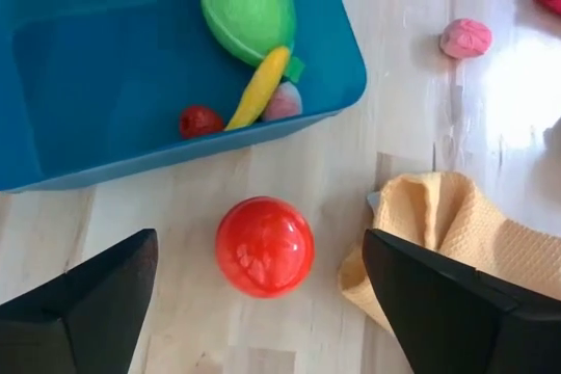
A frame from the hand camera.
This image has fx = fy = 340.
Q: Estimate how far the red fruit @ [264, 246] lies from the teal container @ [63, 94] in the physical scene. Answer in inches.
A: 5.9 inches
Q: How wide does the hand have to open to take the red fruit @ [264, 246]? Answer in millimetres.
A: 52 millimetres
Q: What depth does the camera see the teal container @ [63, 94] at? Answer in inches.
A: 8.0 inches
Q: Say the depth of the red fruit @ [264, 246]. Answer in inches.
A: 6.8 inches
